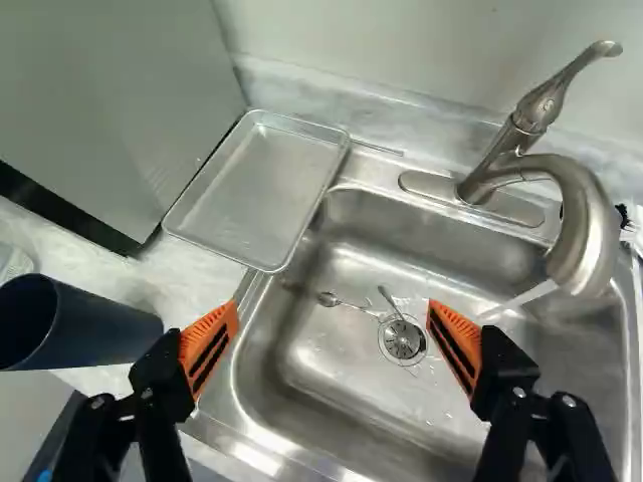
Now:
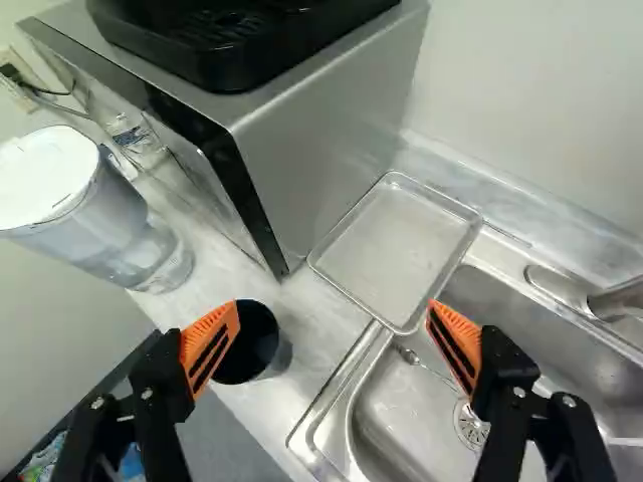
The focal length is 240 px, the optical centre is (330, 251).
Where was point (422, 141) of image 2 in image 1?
[266, 65]
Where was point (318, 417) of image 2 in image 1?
hidden
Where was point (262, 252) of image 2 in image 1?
[50, 220]
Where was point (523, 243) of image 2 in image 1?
[394, 152]
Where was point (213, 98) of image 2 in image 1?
out of view
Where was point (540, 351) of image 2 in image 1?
[438, 256]
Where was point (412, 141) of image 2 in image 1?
[256, 68]
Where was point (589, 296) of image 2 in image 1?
[457, 185]
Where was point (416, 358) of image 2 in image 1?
[334, 299]
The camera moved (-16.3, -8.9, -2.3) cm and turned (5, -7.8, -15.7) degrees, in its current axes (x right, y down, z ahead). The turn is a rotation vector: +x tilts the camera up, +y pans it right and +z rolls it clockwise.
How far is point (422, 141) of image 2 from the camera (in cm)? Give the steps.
Match in image 1: (266, 65)
Lens distortion: small
With the camera's turn undone = (266, 65) rotated by (-5, 7.8, 15.7) degrees = (348, 93)
Parallax in x = 348 − 422 = -74 px
Pixels from centre = 348 − 330 = 18 px
Depth = (focal length × move right − pixels from centre × move ahead) / parallax = (240 × (-16.3) − 18 × (-2.3)) / (-74) = (-3912 − (-41.4)) / (-74) = -3870.6 / (-74) = 52.3 cm
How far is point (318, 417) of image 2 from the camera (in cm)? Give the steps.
Match in image 1: hidden, so can't triangulate
Estimated depth ≈ 36.3 cm
